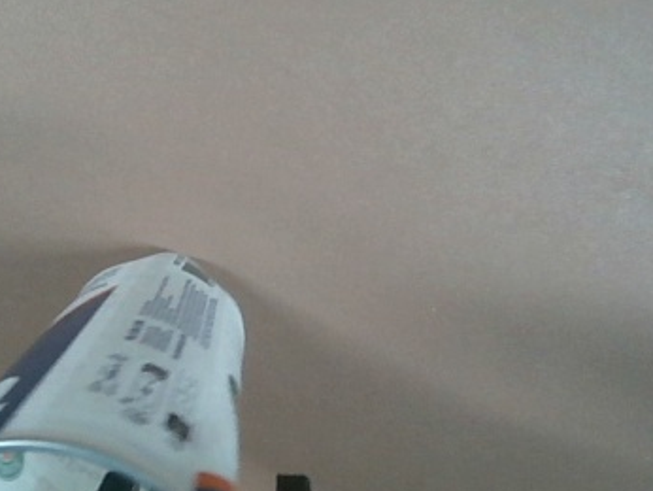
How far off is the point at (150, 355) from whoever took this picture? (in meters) Close to 0.178 m.
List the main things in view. a can, a plain brownish surface
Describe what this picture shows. A mostly white can with a dark stripe and small printed text is at the lower left, against a plain brownish surface.
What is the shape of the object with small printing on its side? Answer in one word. cylinder
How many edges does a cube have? A cube has twelve edges.
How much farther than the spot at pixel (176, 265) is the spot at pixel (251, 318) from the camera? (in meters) By about 0.046 m.
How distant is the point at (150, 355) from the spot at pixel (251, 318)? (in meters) Just about 0.160 m.
